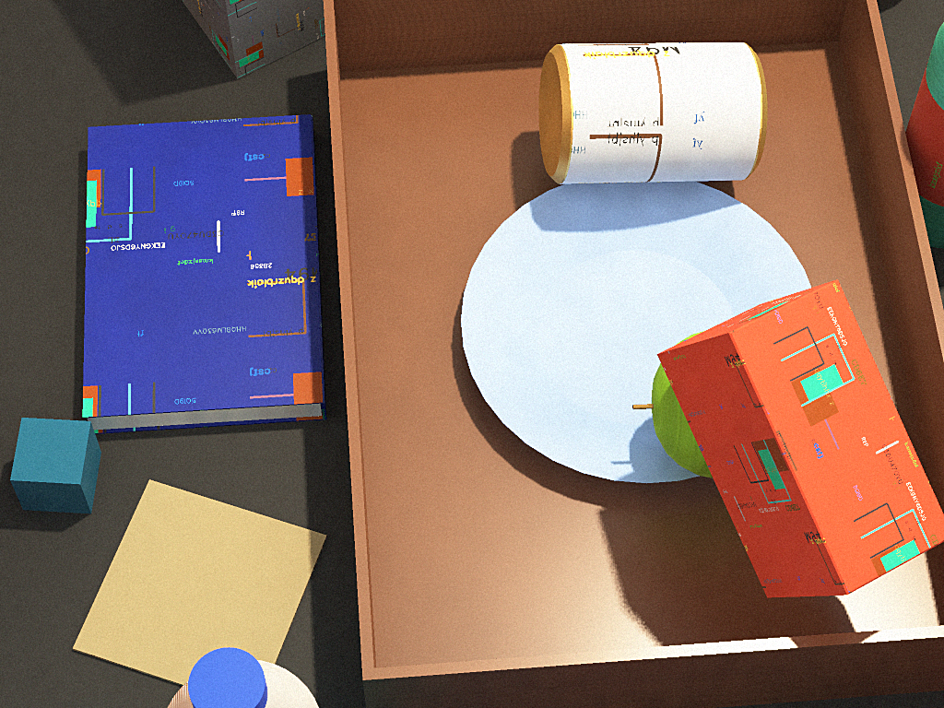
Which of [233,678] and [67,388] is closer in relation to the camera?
[233,678]

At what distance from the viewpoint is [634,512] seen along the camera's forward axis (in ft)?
3.560

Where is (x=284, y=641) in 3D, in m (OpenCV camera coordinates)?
(-0.093, 0.142, 1.053)

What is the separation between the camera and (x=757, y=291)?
1.137 metres

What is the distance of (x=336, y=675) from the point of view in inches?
41.16

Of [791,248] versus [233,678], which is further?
[791,248]

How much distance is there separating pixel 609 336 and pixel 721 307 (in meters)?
0.063

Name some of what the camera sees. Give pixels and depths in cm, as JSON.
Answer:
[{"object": "can", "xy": [652, 112], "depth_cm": 110.3}, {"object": "cube", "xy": [55, 466], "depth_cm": 106.1}]

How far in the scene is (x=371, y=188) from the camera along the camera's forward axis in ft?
3.872

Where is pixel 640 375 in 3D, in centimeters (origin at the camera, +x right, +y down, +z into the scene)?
(8.9, 1.1, 111.9)

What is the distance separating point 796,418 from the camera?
0.938 meters

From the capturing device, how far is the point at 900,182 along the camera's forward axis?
3.635 feet

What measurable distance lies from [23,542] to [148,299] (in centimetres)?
14.5

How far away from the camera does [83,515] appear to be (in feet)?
3.565

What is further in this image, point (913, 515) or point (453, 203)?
point (453, 203)

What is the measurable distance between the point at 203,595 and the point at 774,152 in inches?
15.96

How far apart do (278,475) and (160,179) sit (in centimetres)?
18.5

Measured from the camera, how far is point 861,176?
118.5cm
